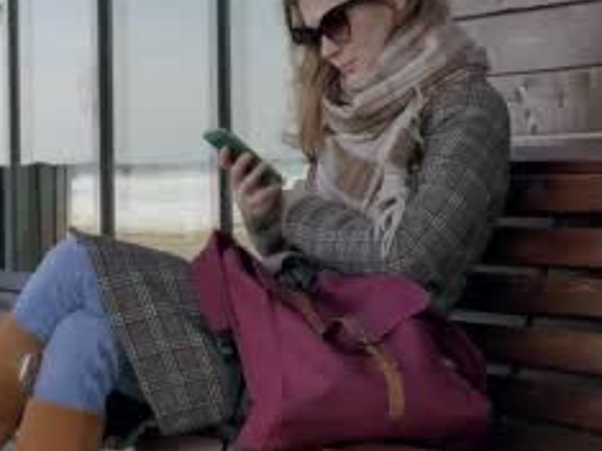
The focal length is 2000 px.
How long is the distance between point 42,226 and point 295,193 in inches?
133

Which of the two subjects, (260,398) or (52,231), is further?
(52,231)

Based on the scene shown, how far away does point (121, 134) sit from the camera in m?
6.13

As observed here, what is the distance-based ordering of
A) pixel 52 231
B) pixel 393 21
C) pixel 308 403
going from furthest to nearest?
pixel 52 231 → pixel 393 21 → pixel 308 403

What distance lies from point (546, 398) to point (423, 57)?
59 cm

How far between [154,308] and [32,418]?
0.83ft

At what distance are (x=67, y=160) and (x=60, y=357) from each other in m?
3.46

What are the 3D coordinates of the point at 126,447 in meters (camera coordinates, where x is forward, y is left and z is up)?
(3.39, 0.29, -0.37)

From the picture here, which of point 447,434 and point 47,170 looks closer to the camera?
point 447,434

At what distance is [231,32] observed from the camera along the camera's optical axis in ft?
18.0

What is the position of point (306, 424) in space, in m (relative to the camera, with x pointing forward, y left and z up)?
(2.86, -0.01, -0.28)

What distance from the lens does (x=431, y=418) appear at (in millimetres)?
2914

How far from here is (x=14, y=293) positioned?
676 cm

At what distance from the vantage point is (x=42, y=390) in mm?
3107

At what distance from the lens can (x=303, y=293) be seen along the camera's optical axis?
10.0 feet

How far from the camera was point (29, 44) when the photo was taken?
6841 mm

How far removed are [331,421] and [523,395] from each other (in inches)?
18.5

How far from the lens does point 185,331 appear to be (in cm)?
313

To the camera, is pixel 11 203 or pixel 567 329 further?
pixel 11 203

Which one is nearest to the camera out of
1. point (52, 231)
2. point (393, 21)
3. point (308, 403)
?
point (308, 403)

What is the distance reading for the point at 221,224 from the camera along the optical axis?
540 cm

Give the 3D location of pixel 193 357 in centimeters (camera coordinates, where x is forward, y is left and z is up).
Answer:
(314, 17, -21)

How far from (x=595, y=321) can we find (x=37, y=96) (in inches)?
149
